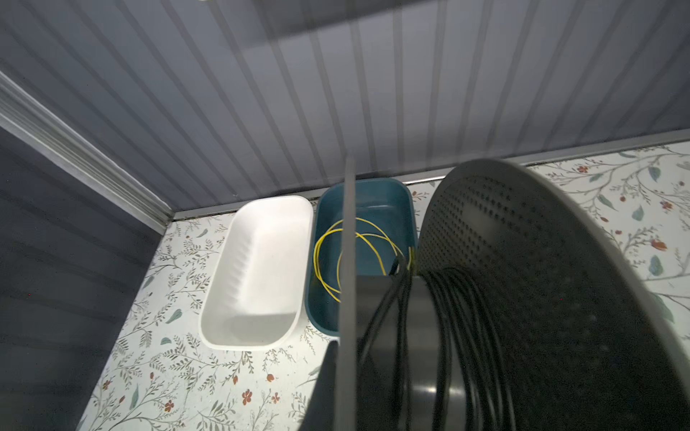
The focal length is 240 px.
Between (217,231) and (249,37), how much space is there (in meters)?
0.365

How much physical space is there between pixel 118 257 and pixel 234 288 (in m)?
0.306

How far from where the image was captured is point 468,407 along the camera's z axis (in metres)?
0.085

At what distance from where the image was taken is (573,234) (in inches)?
2.66

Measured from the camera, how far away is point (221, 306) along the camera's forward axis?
40.0cm

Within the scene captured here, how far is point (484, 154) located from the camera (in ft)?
1.631

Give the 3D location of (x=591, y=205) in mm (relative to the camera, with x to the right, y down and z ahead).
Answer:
(400, -16, 393)

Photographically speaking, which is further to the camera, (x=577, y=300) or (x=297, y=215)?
(x=297, y=215)

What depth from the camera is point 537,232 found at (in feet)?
0.264

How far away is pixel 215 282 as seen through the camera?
0.396 m

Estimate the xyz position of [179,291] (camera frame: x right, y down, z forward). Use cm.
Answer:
(-32.5, 13.9, 47.4)

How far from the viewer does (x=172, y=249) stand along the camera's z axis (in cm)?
53.7

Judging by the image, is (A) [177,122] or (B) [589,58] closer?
(B) [589,58]

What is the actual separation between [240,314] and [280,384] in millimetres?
128

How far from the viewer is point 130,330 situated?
17.76 inches

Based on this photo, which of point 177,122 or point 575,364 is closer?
point 575,364

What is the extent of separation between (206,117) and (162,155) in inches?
5.90
